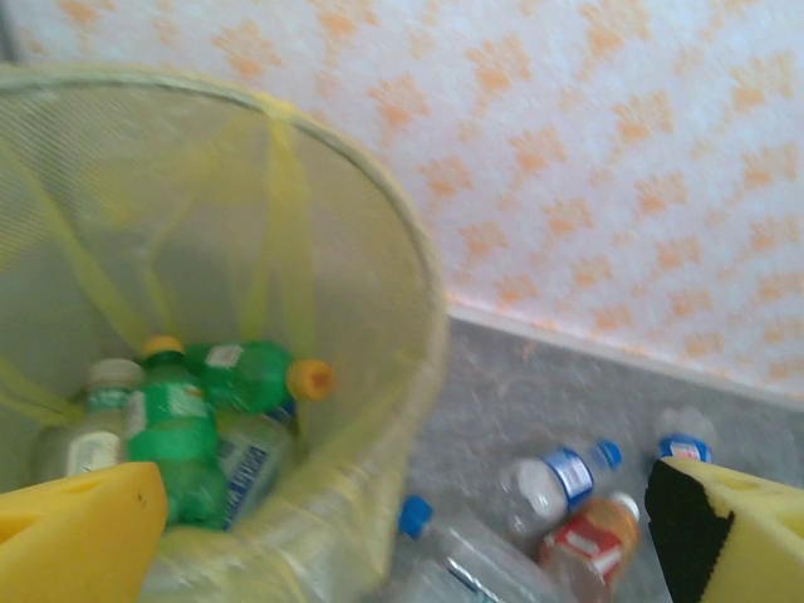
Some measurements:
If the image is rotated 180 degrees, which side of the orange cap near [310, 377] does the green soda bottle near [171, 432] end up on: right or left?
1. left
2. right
2.

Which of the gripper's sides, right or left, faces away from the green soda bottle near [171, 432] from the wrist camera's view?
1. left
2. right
2.

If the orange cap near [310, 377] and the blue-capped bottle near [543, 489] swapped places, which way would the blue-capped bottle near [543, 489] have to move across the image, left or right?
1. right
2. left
2.

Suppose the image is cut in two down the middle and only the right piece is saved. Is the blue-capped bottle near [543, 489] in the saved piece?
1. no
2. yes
2.

